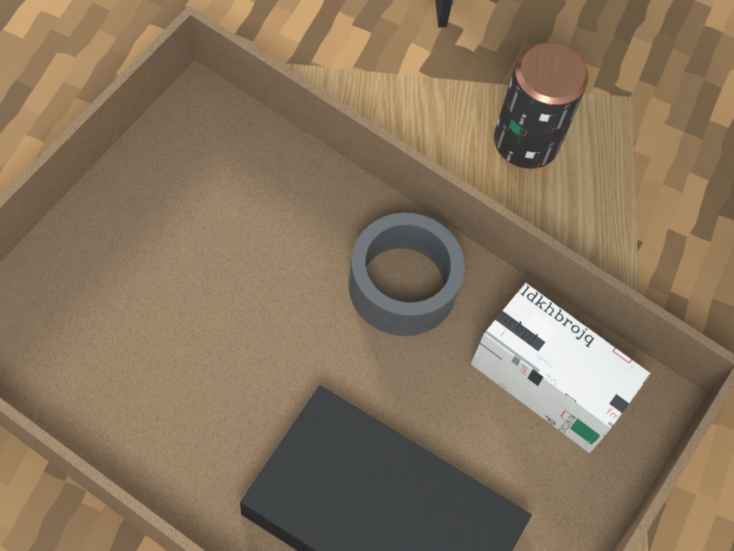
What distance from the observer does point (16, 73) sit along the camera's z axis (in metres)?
1.159

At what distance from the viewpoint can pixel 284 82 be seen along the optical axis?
1102 mm

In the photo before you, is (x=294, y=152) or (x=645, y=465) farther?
(x=294, y=152)

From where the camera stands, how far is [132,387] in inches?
40.57

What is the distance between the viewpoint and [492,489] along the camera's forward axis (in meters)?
1.016

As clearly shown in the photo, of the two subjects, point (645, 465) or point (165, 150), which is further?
point (165, 150)

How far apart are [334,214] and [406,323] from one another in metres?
0.140

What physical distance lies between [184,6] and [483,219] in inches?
15.34

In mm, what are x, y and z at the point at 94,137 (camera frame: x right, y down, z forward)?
(-249, -127, 1089)

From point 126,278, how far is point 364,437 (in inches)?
10.55

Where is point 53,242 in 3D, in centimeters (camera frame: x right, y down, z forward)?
(-28.6, -3.0, 108.3)

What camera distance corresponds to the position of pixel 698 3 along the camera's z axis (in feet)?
4.128

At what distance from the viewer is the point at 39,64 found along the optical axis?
1.166 m

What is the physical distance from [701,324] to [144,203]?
0.529 m

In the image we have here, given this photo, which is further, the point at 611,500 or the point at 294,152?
the point at 294,152

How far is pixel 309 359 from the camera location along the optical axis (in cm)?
105.4

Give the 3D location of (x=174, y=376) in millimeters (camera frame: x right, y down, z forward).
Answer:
(-168, 88, 1038)

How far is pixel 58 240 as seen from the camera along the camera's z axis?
42.67 inches

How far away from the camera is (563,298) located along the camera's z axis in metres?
1.095

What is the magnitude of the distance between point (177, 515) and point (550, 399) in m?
0.327

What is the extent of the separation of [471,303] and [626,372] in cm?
16.4
